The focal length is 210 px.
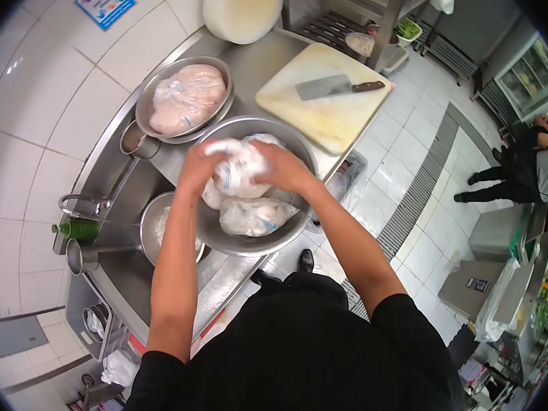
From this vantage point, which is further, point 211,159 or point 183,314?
point 211,159

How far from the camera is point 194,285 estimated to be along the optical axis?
35.5 centimetres

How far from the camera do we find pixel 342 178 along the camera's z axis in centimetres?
114.3

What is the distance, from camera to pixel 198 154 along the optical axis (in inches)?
14.83

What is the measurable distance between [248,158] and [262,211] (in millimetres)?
144

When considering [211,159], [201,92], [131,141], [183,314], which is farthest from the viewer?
[131,141]

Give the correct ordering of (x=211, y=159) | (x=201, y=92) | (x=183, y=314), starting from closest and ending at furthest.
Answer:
(x=183, y=314) < (x=211, y=159) < (x=201, y=92)

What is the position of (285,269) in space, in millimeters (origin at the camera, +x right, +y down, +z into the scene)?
(81, 435, 1400)

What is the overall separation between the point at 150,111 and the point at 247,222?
1.687 ft

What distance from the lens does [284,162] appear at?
16.34 inches

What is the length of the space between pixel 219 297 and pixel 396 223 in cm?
133.4

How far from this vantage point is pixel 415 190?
1.379m

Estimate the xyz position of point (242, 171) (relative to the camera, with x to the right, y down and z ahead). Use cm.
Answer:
(-6.7, -7.1, 44.0)

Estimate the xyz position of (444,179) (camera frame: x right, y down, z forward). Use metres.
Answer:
(1.439, -0.232, 1.337)

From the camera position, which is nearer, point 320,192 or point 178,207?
point 178,207

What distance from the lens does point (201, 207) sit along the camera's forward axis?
58.4cm

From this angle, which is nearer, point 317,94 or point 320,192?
point 320,192

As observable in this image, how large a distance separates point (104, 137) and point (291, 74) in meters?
0.704

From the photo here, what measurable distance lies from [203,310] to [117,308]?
45.1 cm

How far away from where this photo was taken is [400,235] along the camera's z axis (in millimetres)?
1372

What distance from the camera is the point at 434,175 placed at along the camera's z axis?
139.7 centimetres

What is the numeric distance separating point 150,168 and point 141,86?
0.369 metres

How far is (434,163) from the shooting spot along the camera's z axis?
141.4 cm
